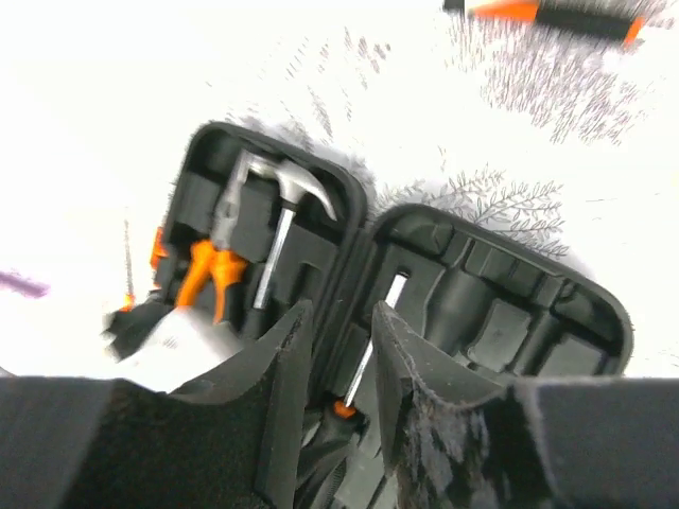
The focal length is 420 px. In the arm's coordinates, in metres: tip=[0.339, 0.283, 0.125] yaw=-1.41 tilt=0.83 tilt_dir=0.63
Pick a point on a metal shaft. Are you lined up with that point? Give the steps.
Metal shaft: at (286, 217)
Going straight down, the gripper lands at: (424, 266)
Gap right in the picture: about -0.088 m
Gap up in the picture: about 0.027 m
Picture right, in the arm's axes = (cos(yaw), sin(yaw)) = (cos(-1.41), sin(-1.41)) = (0.160, -0.987)
Picture up, in the arm's axes = (-sin(yaw), cos(yaw)) = (0.987, 0.160)
Move = gap right * picture right + gap up * picture up = -0.088 * (0.160, -0.987) + 0.027 * (0.987, 0.160) = (0.013, 0.091) m
New position = tip + move = (0.339, 0.283) + (0.013, 0.091) = (0.352, 0.374) m
Length of the move = sqrt(0.013^2 + 0.091^2) = 0.092 m
Lined up (within 0.02 m)? 0.092 >= 0.02, so no
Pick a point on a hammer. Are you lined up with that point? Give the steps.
Hammer: at (295, 180)
Going straight down, the gripper lands at: (424, 266)
Gap right in the picture: about -0.080 m
Gap up in the picture: about 0.050 m
Picture right, in the arm's axes = (cos(yaw), sin(yaw)) = (cos(-1.41), sin(-1.41)) = (0.160, -0.987)
Picture up, in the arm's axes = (-sin(yaw), cos(yaw)) = (0.987, 0.160)
Move = gap right * picture right + gap up * picture up = -0.080 * (0.160, -0.987) + 0.050 * (0.987, 0.160) = (0.037, 0.087) m
New position = tip + move = (0.339, 0.283) + (0.037, 0.087) = (0.376, 0.370) m
Length of the move = sqrt(0.037^2 + 0.087^2) = 0.095 m
Lined up (within 0.02 m)? 0.095 >= 0.02, so no
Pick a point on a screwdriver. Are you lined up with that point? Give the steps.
Screwdriver: at (321, 456)
Going straight down, the gripper lands at: (424, 266)
Gap right in the picture: about -0.039 m
Gap up in the picture: about -0.100 m
Picture right, in the arm's axes = (cos(yaw), sin(yaw)) = (cos(-1.41), sin(-1.41)) = (0.160, -0.987)
Picture up, in the arm's axes = (-sin(yaw), cos(yaw)) = (0.987, 0.160)
Move = gap right * picture right + gap up * picture up = -0.039 * (0.160, -0.987) + (-0.100) * (0.987, 0.160) = (-0.105, 0.022) m
New position = tip + move = (0.339, 0.283) + (-0.105, 0.022) = (0.234, 0.305) m
Length of the move = sqrt((-0.105)^2 + 0.022^2) = 0.107 m
Lined up (within 0.02 m)? 0.107 >= 0.02, so no
